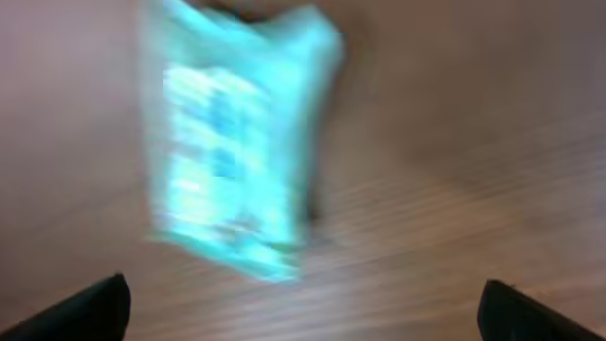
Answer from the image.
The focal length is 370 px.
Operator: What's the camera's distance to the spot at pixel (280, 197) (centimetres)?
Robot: 19.1 centimetres
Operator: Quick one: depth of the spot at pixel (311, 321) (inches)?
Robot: 8.5 inches
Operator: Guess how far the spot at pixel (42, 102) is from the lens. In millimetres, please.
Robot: 211 millimetres
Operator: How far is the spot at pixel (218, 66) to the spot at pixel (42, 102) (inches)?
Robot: 4.7 inches
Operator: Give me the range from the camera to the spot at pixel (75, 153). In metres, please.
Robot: 0.218 metres
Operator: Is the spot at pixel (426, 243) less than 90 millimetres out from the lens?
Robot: No
